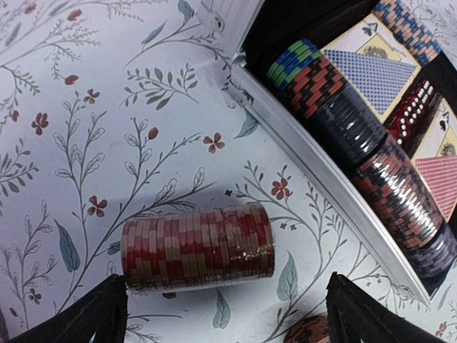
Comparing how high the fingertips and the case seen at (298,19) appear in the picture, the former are lower.
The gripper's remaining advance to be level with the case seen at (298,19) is 0.091m.
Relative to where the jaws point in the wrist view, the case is 0.115m up.
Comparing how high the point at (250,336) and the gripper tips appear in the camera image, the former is lower.
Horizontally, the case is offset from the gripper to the right.
